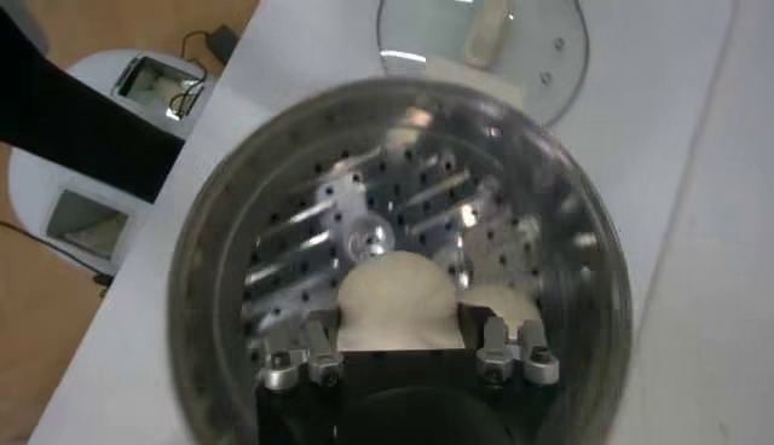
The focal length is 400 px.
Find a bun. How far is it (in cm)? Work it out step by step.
Pixel: (390, 299)
Opposite edges: (339, 302), (456, 299)
Size in the image = sqrt((456 - 339)^2 + (302 - 299)^2) = 117 px
Actual size ≈ 6.9 cm
Distance = focal length * actual size / size in the image = 400 * 6.9 / 117 = 23.6 cm
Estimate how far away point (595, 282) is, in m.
0.28
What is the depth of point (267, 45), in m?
0.50
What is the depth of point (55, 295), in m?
1.14
